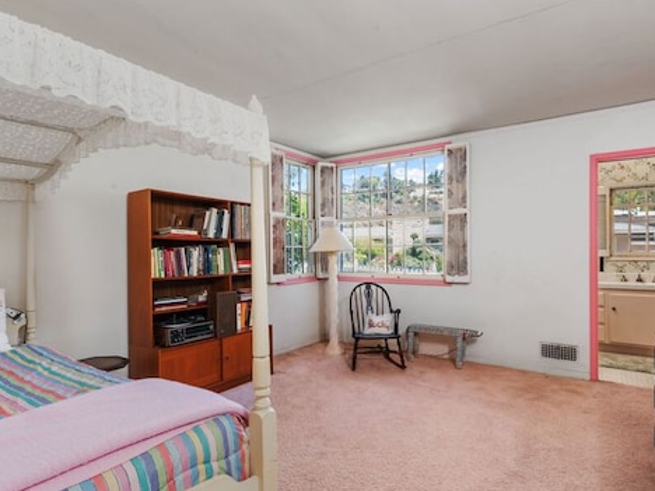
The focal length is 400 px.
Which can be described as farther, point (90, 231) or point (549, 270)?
point (549, 270)

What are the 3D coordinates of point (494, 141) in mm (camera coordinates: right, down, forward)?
(1698, -1046, 4134)

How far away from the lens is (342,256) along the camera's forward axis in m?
5.18

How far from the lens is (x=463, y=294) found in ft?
14.1

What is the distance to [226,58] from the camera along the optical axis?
256 centimetres

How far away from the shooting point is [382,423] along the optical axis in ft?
8.89

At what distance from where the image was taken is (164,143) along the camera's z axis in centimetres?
213

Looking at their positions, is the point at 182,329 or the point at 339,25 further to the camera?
the point at 182,329

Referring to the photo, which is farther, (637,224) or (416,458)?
(637,224)

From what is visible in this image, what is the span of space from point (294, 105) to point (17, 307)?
8.17ft

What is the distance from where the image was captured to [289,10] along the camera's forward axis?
6.80 feet

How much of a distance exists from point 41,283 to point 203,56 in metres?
1.89

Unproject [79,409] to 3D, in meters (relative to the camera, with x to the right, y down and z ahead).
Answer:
(-0.86, 0.57, 1.39)

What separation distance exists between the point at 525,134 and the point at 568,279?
144 cm

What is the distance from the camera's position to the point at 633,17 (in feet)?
7.23

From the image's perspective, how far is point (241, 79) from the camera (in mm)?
2860

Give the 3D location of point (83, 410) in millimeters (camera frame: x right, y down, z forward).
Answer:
(-836, 567, 1370)

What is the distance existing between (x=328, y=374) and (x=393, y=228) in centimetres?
195

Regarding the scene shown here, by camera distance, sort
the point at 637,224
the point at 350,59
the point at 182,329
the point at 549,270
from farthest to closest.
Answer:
the point at 637,224 > the point at 549,270 > the point at 182,329 > the point at 350,59

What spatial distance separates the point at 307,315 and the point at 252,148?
3486mm

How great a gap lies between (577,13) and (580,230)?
212cm

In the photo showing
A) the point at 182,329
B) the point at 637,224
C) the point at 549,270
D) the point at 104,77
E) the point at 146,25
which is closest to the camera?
the point at 104,77

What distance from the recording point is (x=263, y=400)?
152 cm
